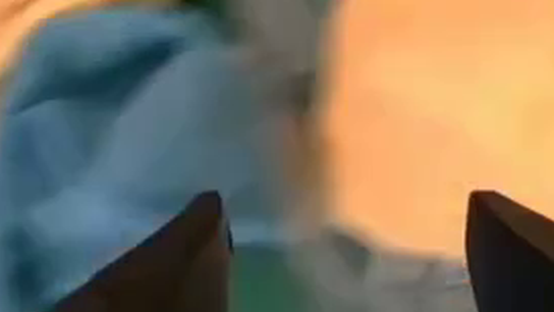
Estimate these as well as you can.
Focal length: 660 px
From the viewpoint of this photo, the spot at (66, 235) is 216 millimetres away.
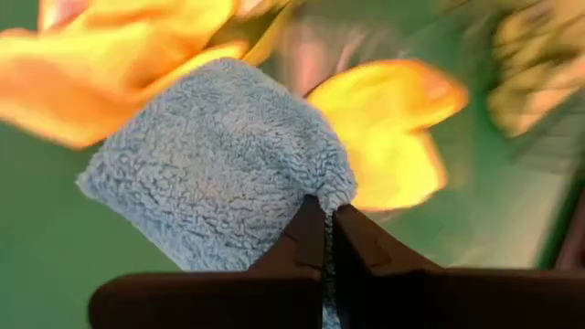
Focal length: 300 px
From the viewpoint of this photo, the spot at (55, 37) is 177 millimetres away.
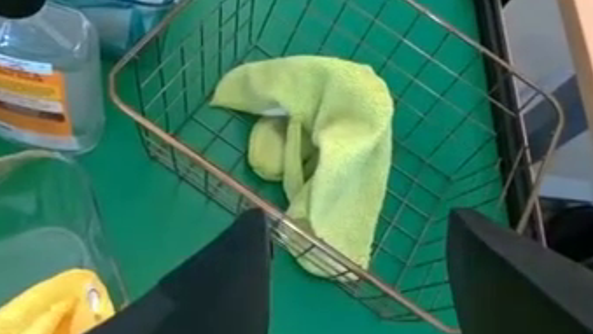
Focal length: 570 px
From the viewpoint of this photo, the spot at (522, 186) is 553 millimetres away.
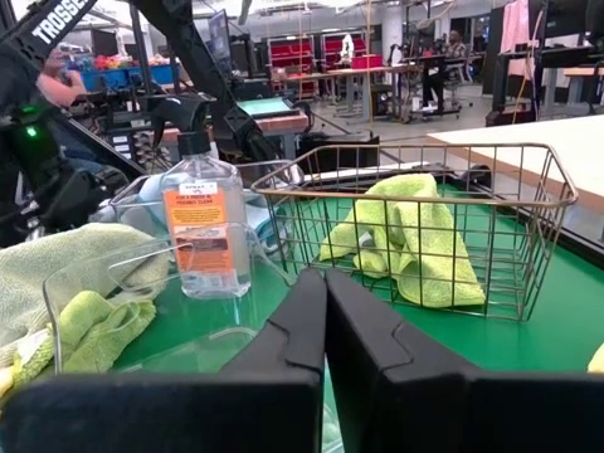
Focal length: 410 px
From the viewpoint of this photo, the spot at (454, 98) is 5075 millimetres away.
